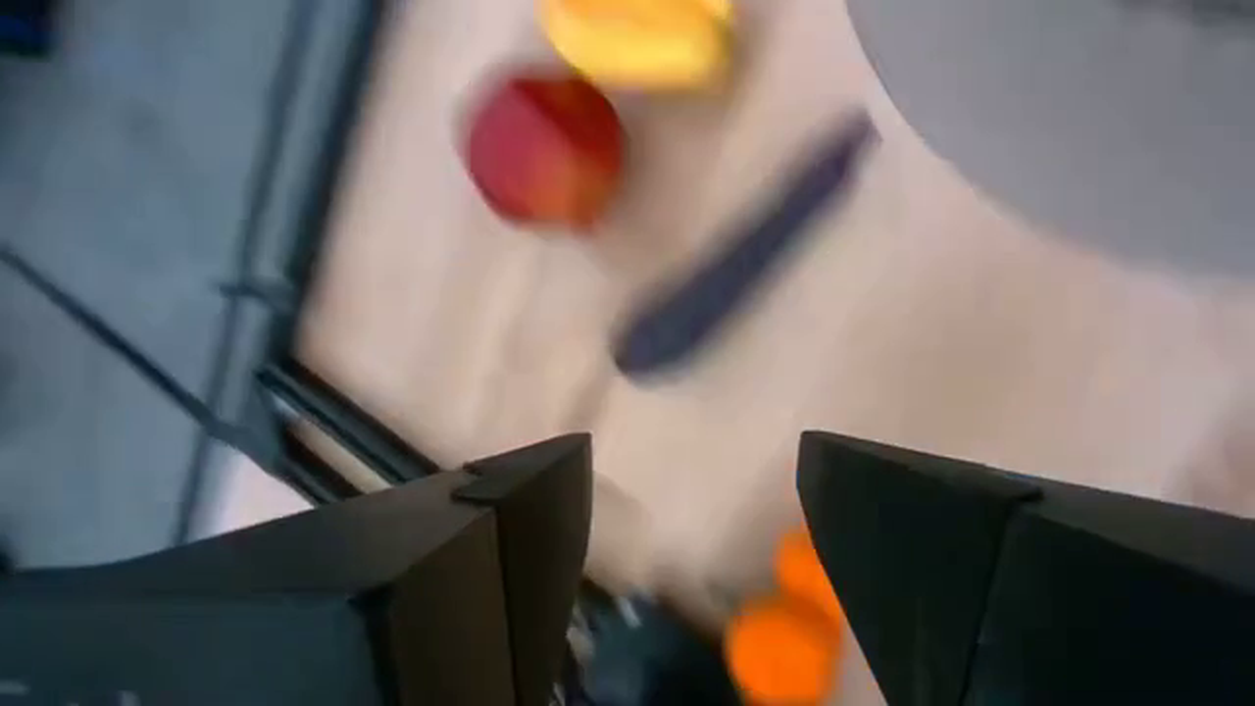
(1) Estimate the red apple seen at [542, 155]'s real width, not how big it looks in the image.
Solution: 8.4 cm.
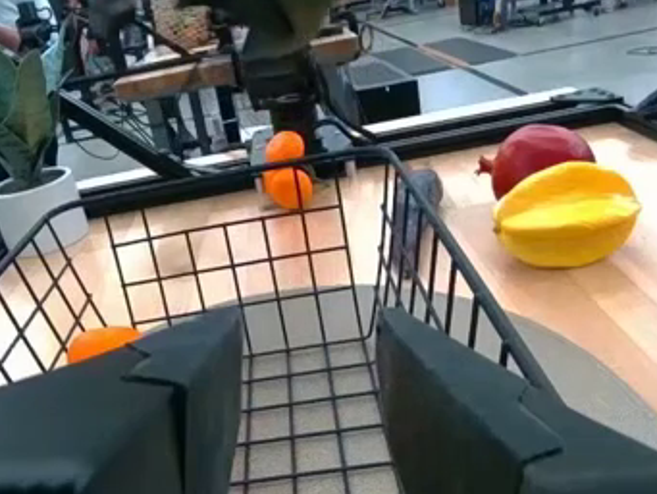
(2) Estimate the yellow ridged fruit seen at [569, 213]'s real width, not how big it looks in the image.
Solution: 9.4 cm.
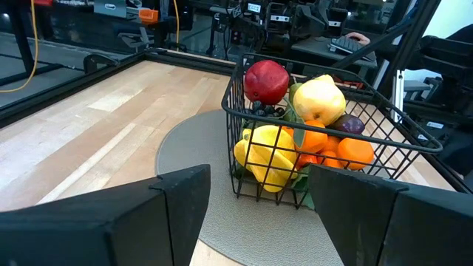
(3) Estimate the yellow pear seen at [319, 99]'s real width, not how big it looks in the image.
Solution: 7.0 cm.
